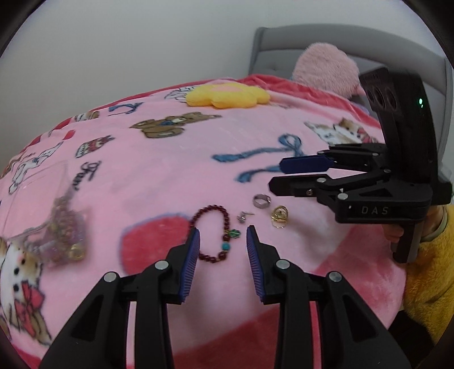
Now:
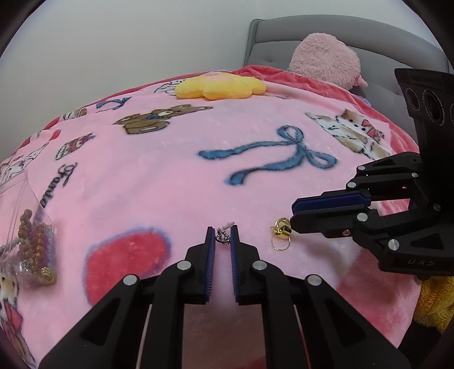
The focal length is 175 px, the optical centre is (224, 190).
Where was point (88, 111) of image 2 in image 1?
[101, 114]
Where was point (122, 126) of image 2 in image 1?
[140, 130]
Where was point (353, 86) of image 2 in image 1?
[353, 95]
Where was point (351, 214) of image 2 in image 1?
moved
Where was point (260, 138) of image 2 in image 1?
[263, 145]
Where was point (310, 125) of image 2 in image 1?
[308, 134]
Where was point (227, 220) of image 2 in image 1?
[238, 207]
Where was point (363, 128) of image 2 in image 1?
[358, 136]
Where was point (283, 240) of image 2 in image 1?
[280, 223]
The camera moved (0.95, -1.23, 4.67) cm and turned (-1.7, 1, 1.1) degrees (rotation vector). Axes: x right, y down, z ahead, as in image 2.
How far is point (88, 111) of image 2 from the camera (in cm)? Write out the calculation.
In image 1: (101, 114)
Lens distortion: too large to triangulate
Depth ≈ 51.6 cm
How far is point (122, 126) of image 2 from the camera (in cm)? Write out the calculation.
In image 1: (140, 130)
Lens distortion: too large to triangulate
Depth ≈ 30.7 cm
